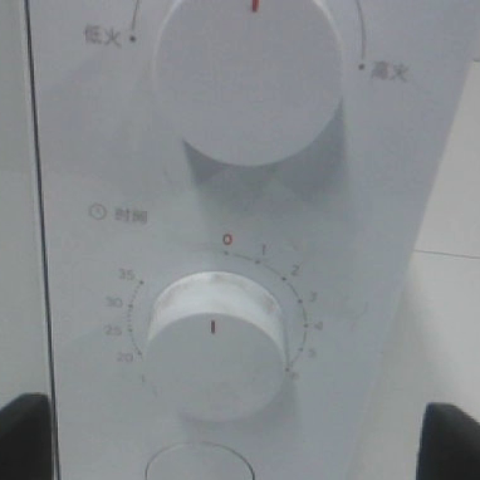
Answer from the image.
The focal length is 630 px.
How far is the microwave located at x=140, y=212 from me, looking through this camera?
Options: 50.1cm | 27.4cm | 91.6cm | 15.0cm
15.0cm
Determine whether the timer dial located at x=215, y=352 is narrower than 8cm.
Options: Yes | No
Yes
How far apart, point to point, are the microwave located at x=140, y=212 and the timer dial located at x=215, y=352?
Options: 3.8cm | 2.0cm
3.8cm
